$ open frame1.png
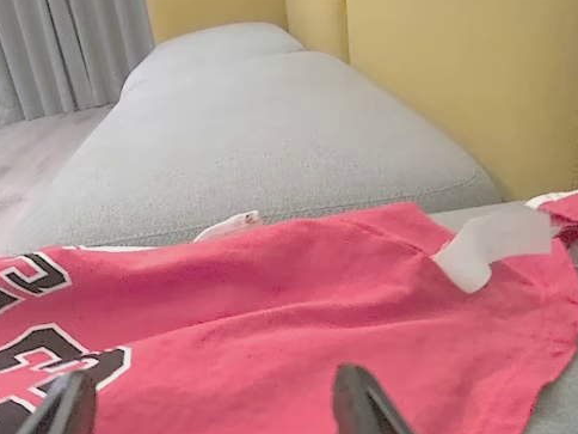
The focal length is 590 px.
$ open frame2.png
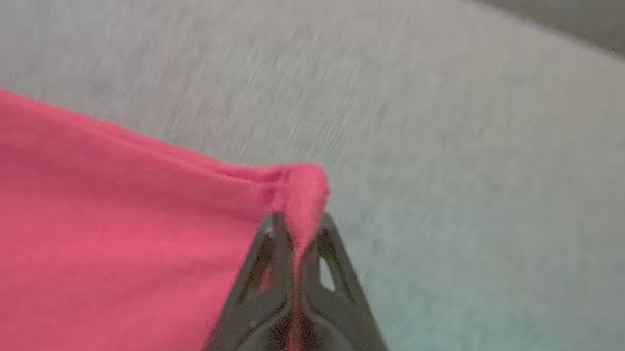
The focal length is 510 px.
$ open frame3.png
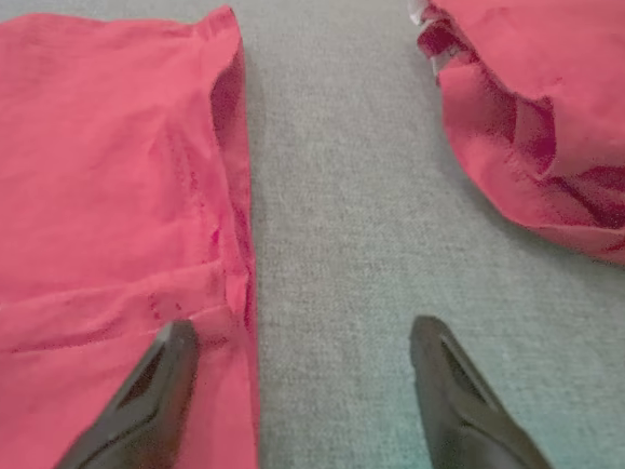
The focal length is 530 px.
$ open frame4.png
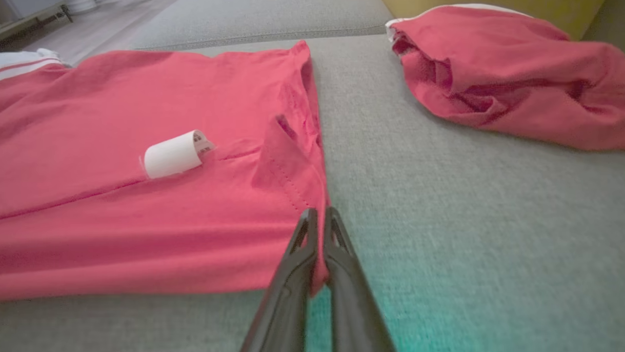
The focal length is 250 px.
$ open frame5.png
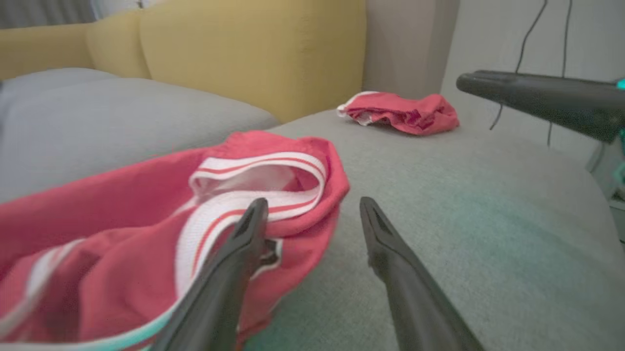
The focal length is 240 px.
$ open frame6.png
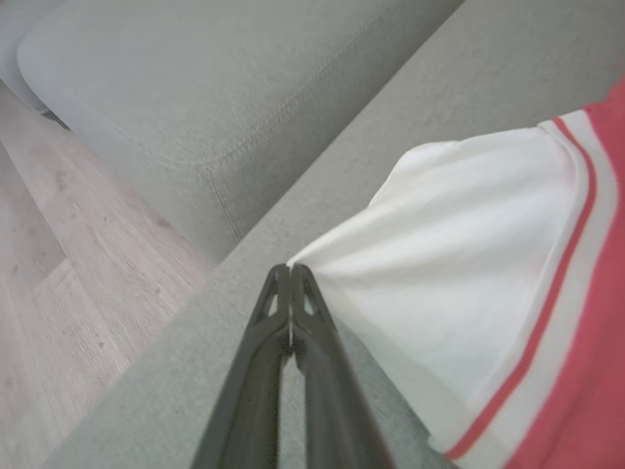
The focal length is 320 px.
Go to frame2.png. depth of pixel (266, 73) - 15.3 cm
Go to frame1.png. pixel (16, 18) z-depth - 342.6 cm
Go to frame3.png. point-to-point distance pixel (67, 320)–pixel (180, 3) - 19.4 cm
